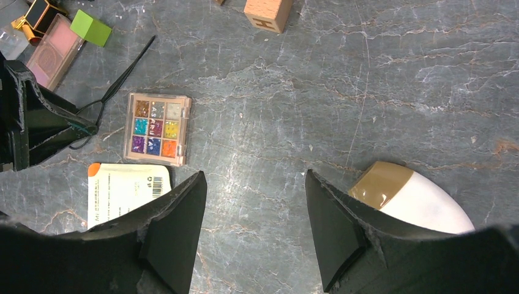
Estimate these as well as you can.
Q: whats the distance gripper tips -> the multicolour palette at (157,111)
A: 17.3 centimeters
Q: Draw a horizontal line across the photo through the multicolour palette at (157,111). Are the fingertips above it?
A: no
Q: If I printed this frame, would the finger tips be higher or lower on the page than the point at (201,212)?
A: higher
